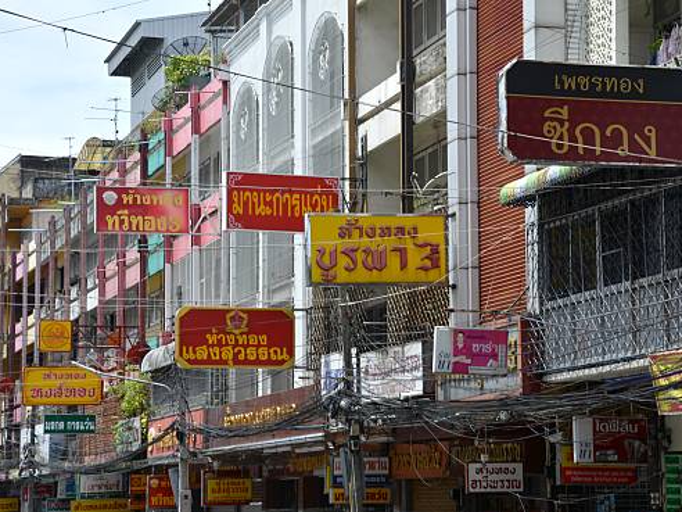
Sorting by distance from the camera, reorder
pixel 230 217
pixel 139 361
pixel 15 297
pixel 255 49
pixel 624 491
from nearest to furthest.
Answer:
pixel 624 491 → pixel 230 217 → pixel 255 49 → pixel 139 361 → pixel 15 297

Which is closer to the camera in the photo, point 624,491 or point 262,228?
point 624,491

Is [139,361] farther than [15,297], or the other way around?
[15,297]

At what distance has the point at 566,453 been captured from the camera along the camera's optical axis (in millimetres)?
24598

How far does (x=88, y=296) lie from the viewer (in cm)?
6168

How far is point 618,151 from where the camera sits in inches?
783

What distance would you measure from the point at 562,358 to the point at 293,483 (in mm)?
18259

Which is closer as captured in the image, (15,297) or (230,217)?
(230,217)

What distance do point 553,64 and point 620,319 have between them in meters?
4.38

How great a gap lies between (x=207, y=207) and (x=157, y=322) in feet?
31.2

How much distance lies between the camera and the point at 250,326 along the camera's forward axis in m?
34.3

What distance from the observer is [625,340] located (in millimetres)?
22390

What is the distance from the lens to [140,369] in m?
47.9

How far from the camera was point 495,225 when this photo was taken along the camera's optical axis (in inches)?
1101

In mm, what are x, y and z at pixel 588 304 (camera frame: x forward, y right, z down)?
(23752, 3566, 699)

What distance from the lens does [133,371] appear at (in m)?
51.3

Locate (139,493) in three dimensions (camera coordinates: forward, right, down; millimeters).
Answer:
(51023, -6230, 7322)

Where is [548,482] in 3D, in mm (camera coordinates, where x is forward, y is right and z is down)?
(27347, 3438, 3749)

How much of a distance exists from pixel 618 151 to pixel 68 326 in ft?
117

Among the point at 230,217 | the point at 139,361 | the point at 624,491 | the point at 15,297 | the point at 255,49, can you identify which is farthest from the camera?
the point at 15,297

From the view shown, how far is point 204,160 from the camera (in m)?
46.4

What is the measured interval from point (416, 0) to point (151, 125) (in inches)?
815

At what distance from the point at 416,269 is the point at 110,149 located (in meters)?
39.3
